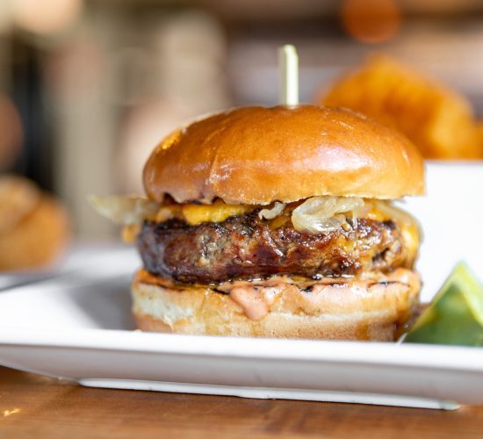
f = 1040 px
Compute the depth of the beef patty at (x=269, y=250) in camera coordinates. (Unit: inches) Depth: 15.6 in.
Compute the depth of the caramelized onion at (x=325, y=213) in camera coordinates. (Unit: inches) Depth: 15.4 in.
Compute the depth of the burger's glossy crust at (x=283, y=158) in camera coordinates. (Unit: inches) Depth: 15.2 in.
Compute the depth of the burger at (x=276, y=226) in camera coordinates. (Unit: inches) Depth: 15.6 in.
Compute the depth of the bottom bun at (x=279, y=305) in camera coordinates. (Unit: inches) Depth: 15.3 in.
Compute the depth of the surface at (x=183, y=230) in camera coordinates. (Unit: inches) Depth: 16.2 in.
